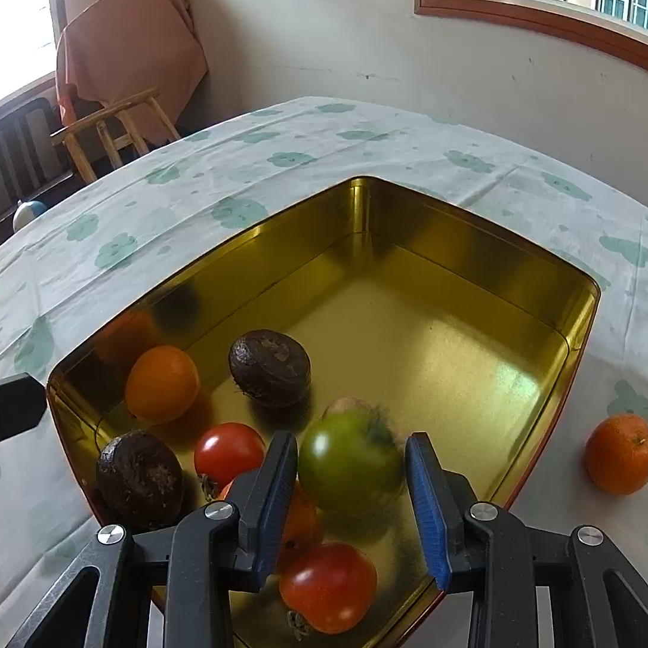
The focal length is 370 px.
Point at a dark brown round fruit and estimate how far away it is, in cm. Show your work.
Pixel: (269, 365)
Edges: (230, 368), (309, 368)
Size in the image = 309 - 230 = 79 px
Actual size: about 3.7 cm
Distance = focal length * actual size / size in the image = 370 * 3.7 / 79 = 17.3 cm
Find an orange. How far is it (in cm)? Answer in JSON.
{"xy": [620, 457], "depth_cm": 12.4}
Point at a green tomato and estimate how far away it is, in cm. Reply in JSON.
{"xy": [348, 457], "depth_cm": 9.6}
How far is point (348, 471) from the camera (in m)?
0.096
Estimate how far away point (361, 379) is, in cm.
18.7
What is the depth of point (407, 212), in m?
0.230
